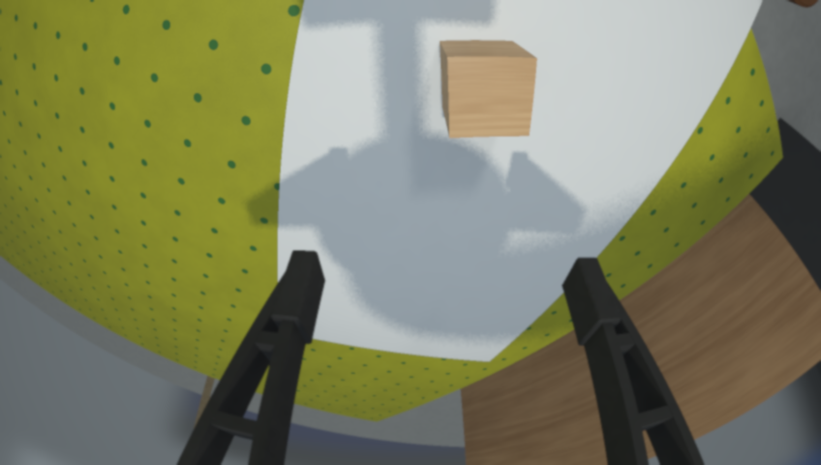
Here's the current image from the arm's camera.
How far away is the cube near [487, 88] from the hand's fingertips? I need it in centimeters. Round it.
7

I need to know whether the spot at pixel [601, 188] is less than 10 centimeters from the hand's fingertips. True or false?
False.

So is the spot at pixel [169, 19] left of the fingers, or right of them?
left

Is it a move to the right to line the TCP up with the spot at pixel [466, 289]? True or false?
True.

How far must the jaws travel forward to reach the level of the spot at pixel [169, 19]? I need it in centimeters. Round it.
9

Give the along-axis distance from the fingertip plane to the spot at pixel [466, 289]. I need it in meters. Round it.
0.09

